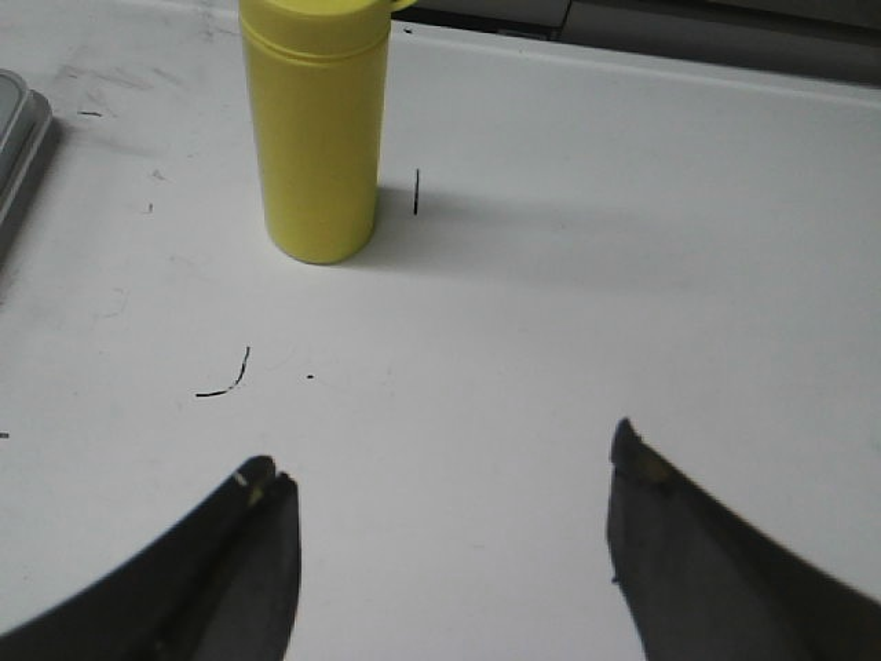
Prompt: Estimate the left/right move needed to align the gripper with the yellow seasoning bottle at (317,54). (Unit: centimeters)
Response: 5.2 centimeters to the left to line up with the yellow seasoning bottle at (317,54).

Prompt: How much more must the gripper move forward for its fingers to be level with the yellow seasoning bottle at (317,54)? (Unit: centimeters)
Response: 19.2 centimeters or so.

